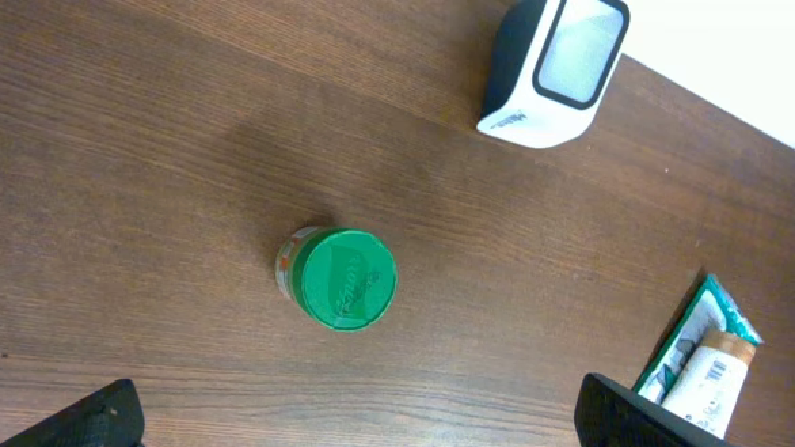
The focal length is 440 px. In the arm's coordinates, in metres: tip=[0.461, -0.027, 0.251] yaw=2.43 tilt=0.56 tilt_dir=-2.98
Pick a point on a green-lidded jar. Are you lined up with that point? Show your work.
Green-lidded jar: pixel (335, 260)
Spot straight below the gripper: (234, 278)
Gap right in the image ≈ 0.053 m
Gap up in the image ≈ 0.019 m
Image right, in the arm's axes = (cos(yaw), sin(yaw)) = (cos(2.43), sin(2.43)) = (-0.757, 0.653)
Image up, in the arm's axes = (-sin(yaw), cos(yaw)) = (-0.653, -0.757)
Move = gap right × image right + gap up × image up = 0.053 × (-0.757, 0.653) + 0.019 × (-0.653, -0.757) = (-0.053, 0.020) m
New position = tip + move = (0.461, -0.027) + (-0.053, 0.020) = (0.408, -0.007) m
Distance to move = √((-0.053)² + 0.020²) = 0.057 m
Lined up (within 0.02 m)? 0.057 ≥ 0.02, so no
